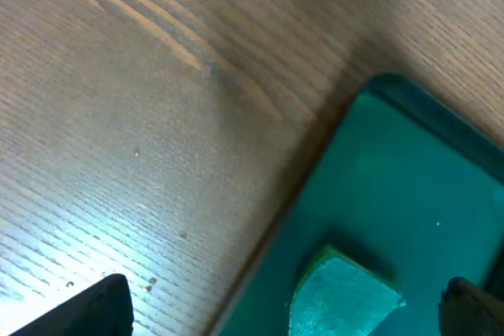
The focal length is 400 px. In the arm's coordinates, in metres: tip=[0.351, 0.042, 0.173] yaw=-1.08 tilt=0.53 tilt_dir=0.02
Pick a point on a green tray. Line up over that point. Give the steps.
Green tray: at (284, 316)
Spot straight below the gripper: (214, 209)
Gap right in the image ≈ 0.050 m
Gap up in the image ≈ -0.077 m
Image right, in the arm's axes = (cos(yaw), sin(yaw)) = (cos(-1.08), sin(-1.08)) = (0.471, -0.882)
Image up, in the arm's axes = (-sin(yaw), cos(yaw)) = (0.882, 0.471)
Move = gap right × image right + gap up × image up = 0.050 × (0.471, -0.882) + (-0.077) × (0.882, 0.471) = (-0.044, -0.080) m
Target = tip + move = (0.351, 0.042) + (-0.044, -0.080) = (0.307, -0.038) m
Length of the move = √((-0.044)² + (-0.080)²) = 0.091 m
Lined up to begin with (within 0.02 m)? 0.091 ≥ 0.02, so no
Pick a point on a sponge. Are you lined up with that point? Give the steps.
Sponge: at (339, 310)
Spot straight below the gripper: (214, 209)
Gap right in the image ≈ 0.081 m
Gap up in the image ≈ -0.066 m
Image right, in the arm's axes = (cos(yaw), sin(yaw)) = (cos(-1.08), sin(-1.08)) = (0.471, -0.882)
Image up, in the arm's axes = (-sin(yaw), cos(yaw)) = (0.882, 0.471)
Move = gap right × image right + gap up × image up = 0.081 × (0.471, -0.882) + (-0.066) × (0.882, 0.471) = (-0.020, -0.103) m
Target = tip + move = (0.351, 0.042) + (-0.020, -0.103) = (0.331, -0.061) m
Length of the move = √((-0.020)² + (-0.103)²) = 0.105 m
Lined up (within 0.02 m)? 0.105 ≥ 0.02, so no
